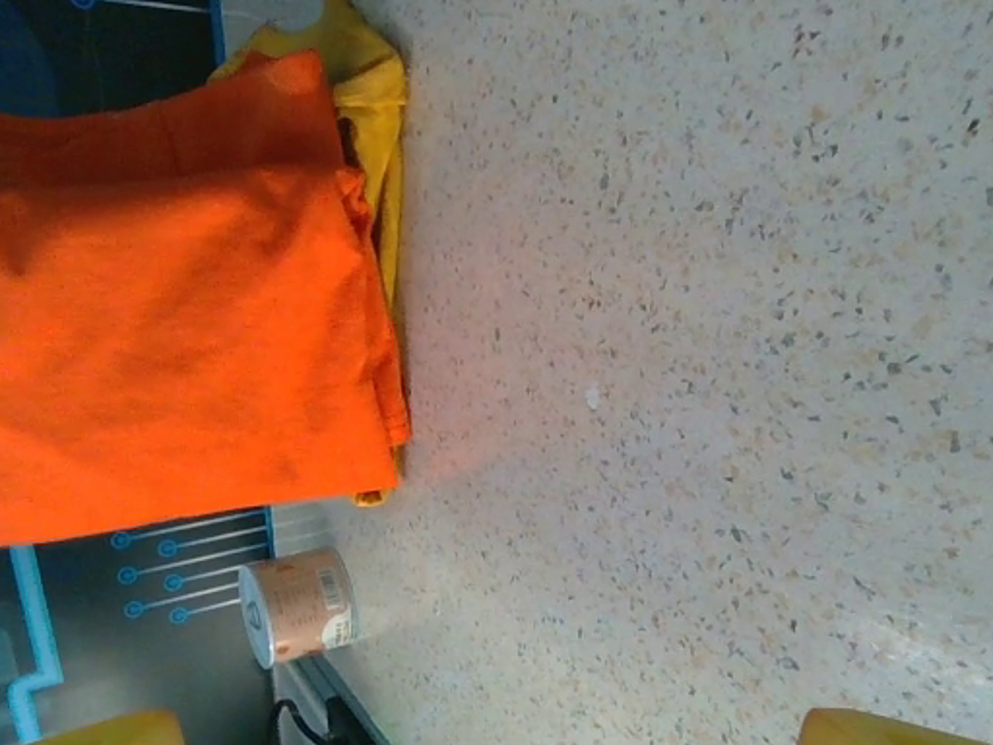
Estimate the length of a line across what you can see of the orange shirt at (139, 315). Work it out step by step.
True size ≈ 19.3 cm
Edge pixels: (115, 113), (165, 521)
Size in the image = √((165 - 115)² + (521 - 113)²) = 411 px
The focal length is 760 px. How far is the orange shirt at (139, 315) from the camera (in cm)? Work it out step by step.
Distance = focal length · true size / size in the image = 760 · 19.3 / 411 = 35.7 cm
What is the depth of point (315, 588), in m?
0.525
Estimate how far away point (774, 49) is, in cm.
18.3
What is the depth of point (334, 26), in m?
0.375
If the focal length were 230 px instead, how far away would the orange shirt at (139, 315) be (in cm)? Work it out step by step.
Distance = focal length · true size / size in the image = 230 · 19.3 / 411 = 10.8 cm
